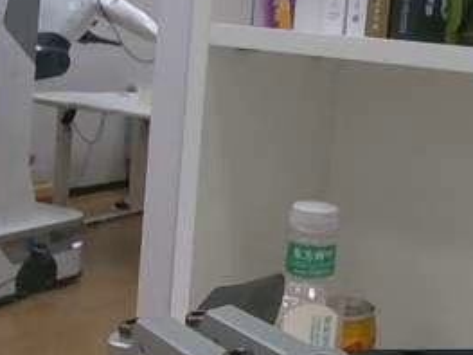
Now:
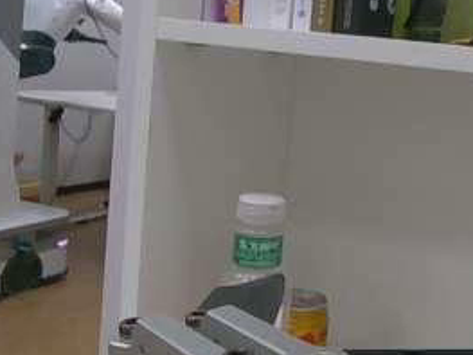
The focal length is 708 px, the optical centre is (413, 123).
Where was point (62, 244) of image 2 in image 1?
[76, 245]
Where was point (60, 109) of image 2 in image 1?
[73, 110]
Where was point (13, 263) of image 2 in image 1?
[28, 265]
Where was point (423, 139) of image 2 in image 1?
[468, 145]
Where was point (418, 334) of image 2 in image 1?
[461, 342]
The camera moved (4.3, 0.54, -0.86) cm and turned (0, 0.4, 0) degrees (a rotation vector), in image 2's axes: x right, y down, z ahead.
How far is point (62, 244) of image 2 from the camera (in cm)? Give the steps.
Same point in image 1: (76, 245)
Lens distortion: small
With the camera's turn undone = (76, 245) rotated by (0, -0.4, 0) degrees = (70, 245)
Shift in x = 70 - 62 = 8 px, too small to triangulate
Estimated depth ≈ 298.5 cm
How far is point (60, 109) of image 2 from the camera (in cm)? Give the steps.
Same point in image 1: (73, 110)
Lens distortion: small
With the camera's turn undone = (73, 110) rotated by (0, -0.4, 0) degrees = (67, 110)
Shift in x = 67 - 60 = 7 px, too small to triangulate
Estimated depth ≈ 364.1 cm
